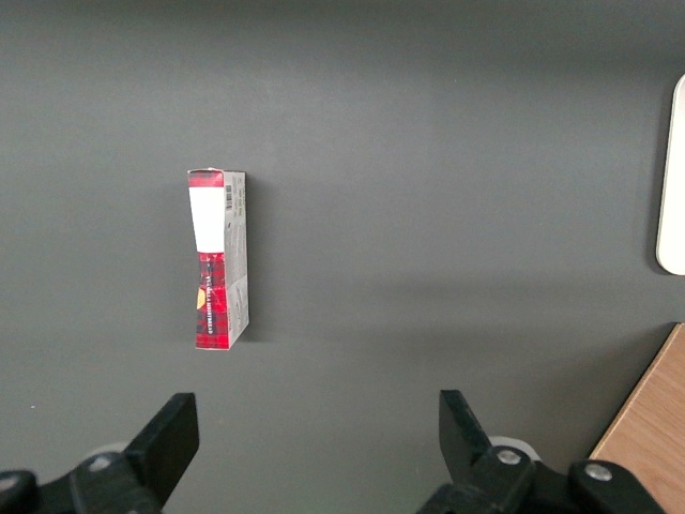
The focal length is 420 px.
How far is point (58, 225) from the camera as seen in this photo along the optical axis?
529 millimetres

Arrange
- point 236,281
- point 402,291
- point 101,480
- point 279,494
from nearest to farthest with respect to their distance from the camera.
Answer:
point 101,480 → point 236,281 → point 402,291 → point 279,494

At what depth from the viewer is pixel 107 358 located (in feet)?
1.859

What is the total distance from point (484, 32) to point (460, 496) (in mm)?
534

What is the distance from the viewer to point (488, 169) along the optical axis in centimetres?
51.8

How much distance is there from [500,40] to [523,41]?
2.8 centimetres

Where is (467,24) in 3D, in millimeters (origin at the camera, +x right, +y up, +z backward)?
(143, 281, -485)

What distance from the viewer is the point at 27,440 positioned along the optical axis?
594 millimetres

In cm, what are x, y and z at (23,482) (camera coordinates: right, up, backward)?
(-7.1, -4.8, -9.1)

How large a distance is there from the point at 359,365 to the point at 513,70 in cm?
42.3

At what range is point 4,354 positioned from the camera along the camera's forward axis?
19.87 inches

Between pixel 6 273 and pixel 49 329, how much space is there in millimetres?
91

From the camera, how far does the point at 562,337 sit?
564 mm

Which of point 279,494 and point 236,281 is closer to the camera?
point 236,281

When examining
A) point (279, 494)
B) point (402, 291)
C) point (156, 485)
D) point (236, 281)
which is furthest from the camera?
point (279, 494)

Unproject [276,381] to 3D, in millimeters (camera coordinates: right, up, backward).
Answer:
(-96, -166, -577)

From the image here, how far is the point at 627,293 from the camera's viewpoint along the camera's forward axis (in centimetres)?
55.2

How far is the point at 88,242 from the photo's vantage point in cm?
53.3

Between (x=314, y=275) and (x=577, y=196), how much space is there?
352 millimetres

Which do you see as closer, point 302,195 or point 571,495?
point 571,495

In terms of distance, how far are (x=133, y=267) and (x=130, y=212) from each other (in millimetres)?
71

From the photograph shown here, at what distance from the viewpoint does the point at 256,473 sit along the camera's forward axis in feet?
1.992

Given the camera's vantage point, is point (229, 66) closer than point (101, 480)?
No
